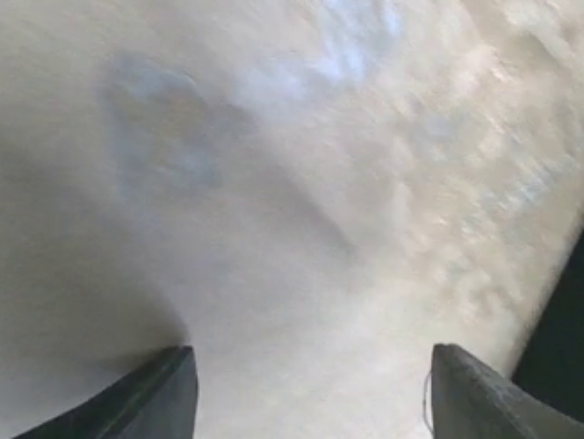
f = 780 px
- Order pixel (x=398, y=335) and pixel (x=96, y=8) by distance to the camera: which is closest?
- pixel (x=96, y=8)
- What is the direct line distance between pixel (x=96, y=8) and pixel (x=184, y=209)?
- 4.0 cm
- Give me the range from the camera to pixel (x=299, y=229).
- 15.4 cm
- Give the 3D distance separating pixel (x=58, y=394) and pixel (x=238, y=216).
- 4.6 cm
- Give the depth of pixel (x=184, y=209) relative to the camera.
- 13.7 cm
- I want to know how far pixel (x=398, y=335) is from pixel (x=299, y=229).
- 5.1 cm
